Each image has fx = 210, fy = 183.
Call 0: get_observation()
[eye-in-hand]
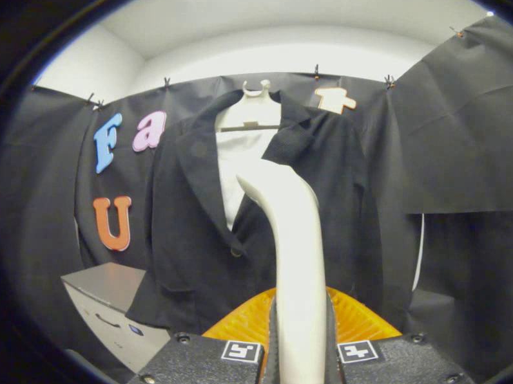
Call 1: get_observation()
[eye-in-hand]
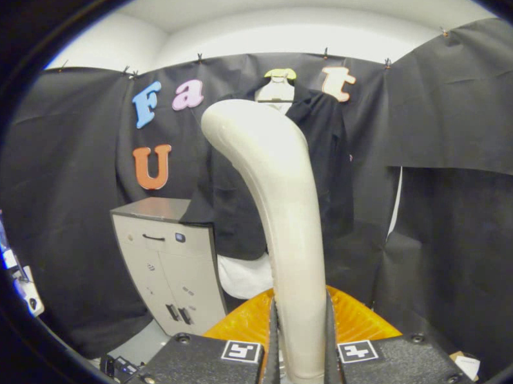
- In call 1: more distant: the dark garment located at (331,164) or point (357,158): Point (357,158)
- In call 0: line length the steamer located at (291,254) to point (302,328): 5 centimetres
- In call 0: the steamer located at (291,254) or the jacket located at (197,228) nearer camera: The steamer
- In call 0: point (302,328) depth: 8 centimetres
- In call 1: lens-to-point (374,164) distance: 98 centimetres
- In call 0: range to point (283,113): 36 centimetres
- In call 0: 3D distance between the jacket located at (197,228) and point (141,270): 52 centimetres
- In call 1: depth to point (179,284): 72 centimetres
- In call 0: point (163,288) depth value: 29 centimetres
